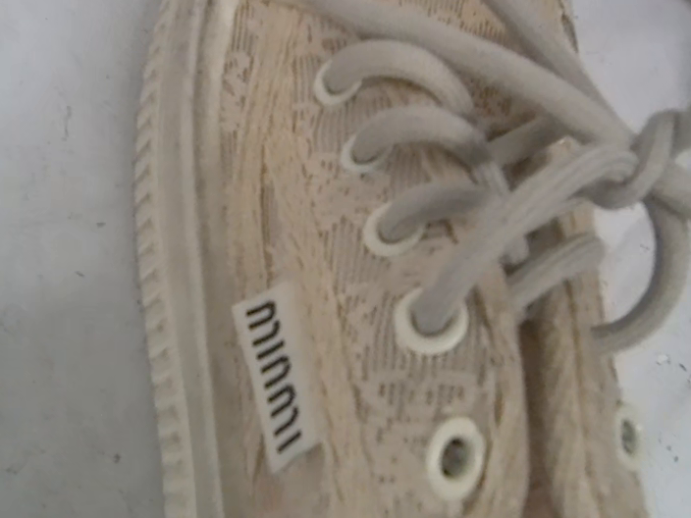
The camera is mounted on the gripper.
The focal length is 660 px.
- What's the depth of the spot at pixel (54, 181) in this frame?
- approximately 138mm
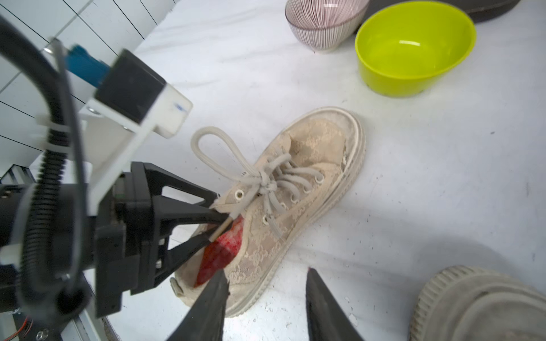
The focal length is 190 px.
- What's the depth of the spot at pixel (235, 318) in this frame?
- approximately 205mm
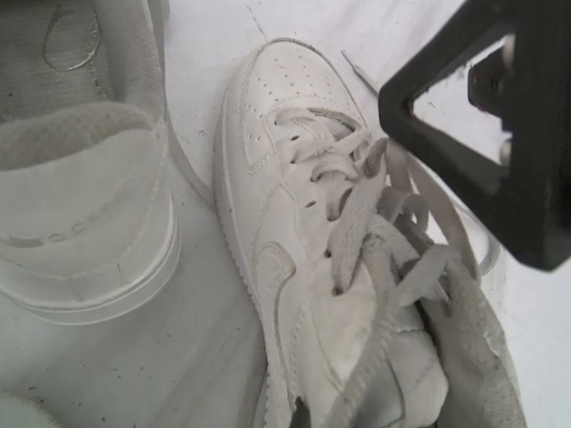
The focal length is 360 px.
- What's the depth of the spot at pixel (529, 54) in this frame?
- approximately 72mm
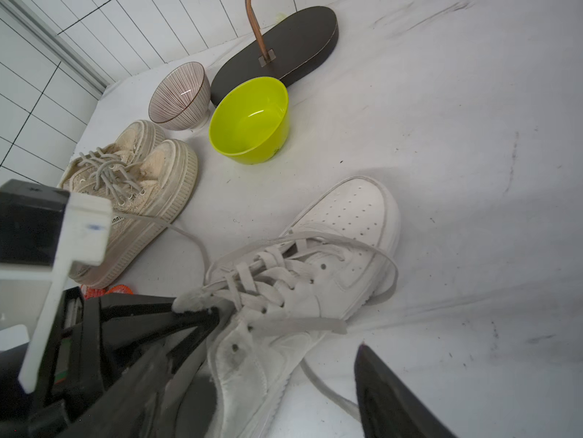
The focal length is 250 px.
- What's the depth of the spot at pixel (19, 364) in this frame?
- approximately 115mm
